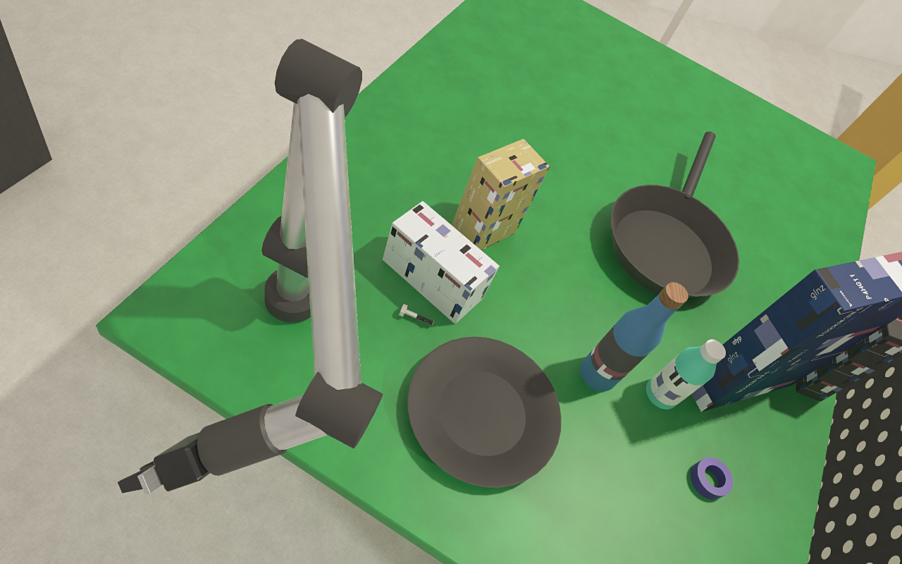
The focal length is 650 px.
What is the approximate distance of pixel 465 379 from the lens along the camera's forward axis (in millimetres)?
926

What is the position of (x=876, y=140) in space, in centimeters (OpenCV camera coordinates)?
(156.2, -51.8, 238.9)

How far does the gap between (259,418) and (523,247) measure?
587 millimetres

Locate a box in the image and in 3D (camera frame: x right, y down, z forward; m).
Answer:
(806, 329), at (0.437, 0.059, 0.801)

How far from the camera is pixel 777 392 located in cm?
105.2

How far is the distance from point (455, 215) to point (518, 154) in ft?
0.492

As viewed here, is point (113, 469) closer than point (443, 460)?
No

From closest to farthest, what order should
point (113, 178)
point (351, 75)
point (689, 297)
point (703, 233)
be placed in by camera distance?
1. point (351, 75)
2. point (689, 297)
3. point (703, 233)
4. point (113, 178)

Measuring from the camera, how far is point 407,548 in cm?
153.4

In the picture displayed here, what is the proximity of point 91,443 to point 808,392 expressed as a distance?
1.484m

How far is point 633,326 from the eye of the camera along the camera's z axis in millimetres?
856

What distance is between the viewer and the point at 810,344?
84.3cm

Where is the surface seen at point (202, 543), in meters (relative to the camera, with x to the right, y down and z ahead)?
(-0.548, 0.578, 1.438)

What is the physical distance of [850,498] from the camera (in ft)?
4.175

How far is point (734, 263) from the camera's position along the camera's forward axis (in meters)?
1.134

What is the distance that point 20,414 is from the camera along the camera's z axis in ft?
4.905

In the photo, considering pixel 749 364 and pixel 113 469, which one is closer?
pixel 749 364

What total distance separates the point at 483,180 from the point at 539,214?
0.217m
